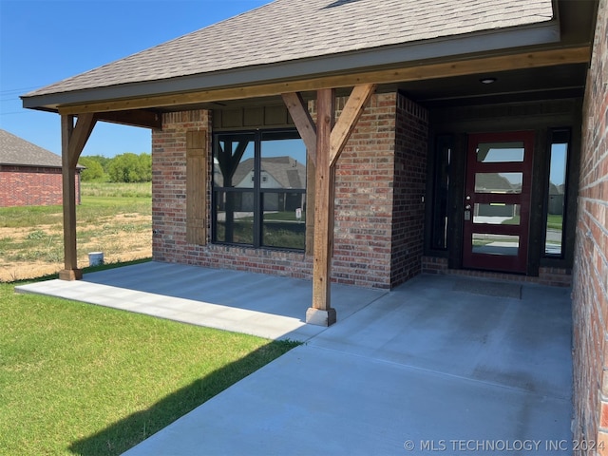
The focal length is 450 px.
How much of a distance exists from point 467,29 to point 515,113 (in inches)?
145

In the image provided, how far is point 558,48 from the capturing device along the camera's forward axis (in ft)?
11.1

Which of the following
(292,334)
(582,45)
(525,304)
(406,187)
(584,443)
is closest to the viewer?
(584,443)

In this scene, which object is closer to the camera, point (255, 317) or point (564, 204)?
point (255, 317)

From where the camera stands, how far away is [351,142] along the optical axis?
6469 mm

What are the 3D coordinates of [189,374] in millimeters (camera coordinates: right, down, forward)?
(-892, 1143, 3494)

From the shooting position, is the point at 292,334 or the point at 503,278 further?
the point at 503,278

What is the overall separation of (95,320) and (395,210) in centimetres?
404

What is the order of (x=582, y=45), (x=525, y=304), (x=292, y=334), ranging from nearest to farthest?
(x=582, y=45) < (x=292, y=334) < (x=525, y=304)

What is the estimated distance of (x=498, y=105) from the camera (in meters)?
6.74

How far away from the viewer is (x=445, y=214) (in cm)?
735

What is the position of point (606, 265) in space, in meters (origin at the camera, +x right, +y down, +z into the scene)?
(0.81, 0.10, 1.20)

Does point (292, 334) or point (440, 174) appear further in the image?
point (440, 174)

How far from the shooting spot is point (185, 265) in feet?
26.7

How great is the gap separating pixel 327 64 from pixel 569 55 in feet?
6.50

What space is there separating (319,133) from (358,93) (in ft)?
1.80

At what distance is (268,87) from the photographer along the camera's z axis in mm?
4867

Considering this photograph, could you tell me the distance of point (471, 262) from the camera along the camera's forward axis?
23.5 feet

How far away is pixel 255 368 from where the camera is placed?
360cm

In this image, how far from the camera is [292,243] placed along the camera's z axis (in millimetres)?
7219

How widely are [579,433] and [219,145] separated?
6.83 metres

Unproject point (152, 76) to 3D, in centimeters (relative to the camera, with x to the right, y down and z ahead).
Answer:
(-183, -183, 541)

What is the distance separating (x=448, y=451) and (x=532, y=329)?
2.62m
